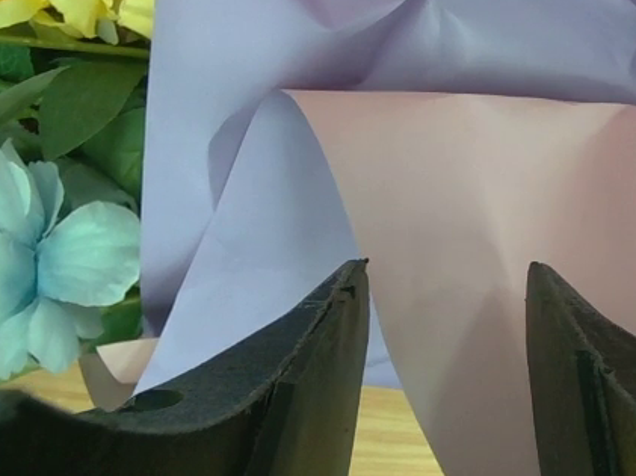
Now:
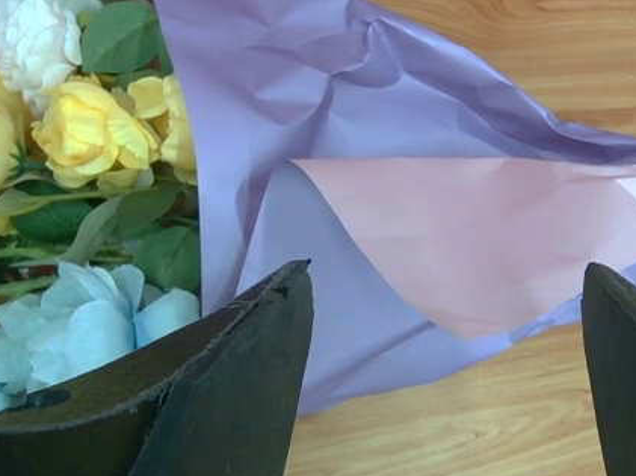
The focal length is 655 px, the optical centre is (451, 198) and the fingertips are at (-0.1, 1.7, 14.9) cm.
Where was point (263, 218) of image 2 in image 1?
[237, 178]
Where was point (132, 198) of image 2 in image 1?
[73, 75]
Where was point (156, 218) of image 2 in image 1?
[103, 112]
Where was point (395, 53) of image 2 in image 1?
out of view
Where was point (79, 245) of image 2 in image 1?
out of view
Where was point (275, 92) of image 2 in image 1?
out of view
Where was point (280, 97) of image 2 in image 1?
out of view
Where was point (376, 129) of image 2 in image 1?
[500, 38]
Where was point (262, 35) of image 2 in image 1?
out of view
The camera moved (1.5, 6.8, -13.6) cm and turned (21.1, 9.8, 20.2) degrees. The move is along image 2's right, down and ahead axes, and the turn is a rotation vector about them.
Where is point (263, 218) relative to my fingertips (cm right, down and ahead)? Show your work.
Match in image 1: (237, 178)
Lens distortion: small
Without the rotation = (237, 178) rotated by (-21.1, -9.8, -20.2) degrees = (135, 545)
Disparity in y = 545 - 218 = 327 px
Pixels from centre = 545 - 198 = 347 px
Depth = (focal length * move down - pixels from centre * move ahead) / disparity = (655 * 6.8 - 347 * (-13.6)) / 327 = (4454 - (-4719.2)) / 327 = 9173.2 / 327 = 28.1 cm
Right of the camera = (x - centre x) * depth / focal length = (263 - 451) * 28.1 / 655 = -8.1 cm
Down from the camera = (y - centre y) * depth / focal length = (218 - 198) * 28.1 / 655 = 0.9 cm
From the fingertips = (right, down, depth) - fingertips = (-8.1, 0.9, 28.1) - (-0.1, 1.7, 14.9) = (-8.0, -0.8, 13.2) cm
Is that point where the fingertips would close? no
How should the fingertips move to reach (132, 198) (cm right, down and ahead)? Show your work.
Match in image 1: (73, 75)
Lens distortion: small
Without the rotation = (73, 75) rotated by (-21.1, -9.8, -20.2) degrees = (-91, 501)
Disparity in y = 501 - 198 = 303 px
Pixels from centre = 501 - 198 = 303 px
Depth = (focal length * move down - pixels from centre * move ahead) / disparity = (655 * 6.8 - 303 * (-13.6)) / 303 = (4454 - (-4120.8)) / 303 = 8574.8 / 303 = 28.3 cm
Right of the camera = (x - centre x) * depth / focal length = (132 - 451) * 28.3 / 655 = -13.8 cm
Down from the camera = (y - centre y) * depth / focal length = (198 - 198) * 28.3 / 655 = 0.0 cm
From the fingertips = (right, down, depth) - fingertips = (-13.8, 0.0, 28.3) - (-0.1, 1.7, 14.9) = (-13.7, -1.7, 13.4) cm
Is that point where the fingertips would close? no
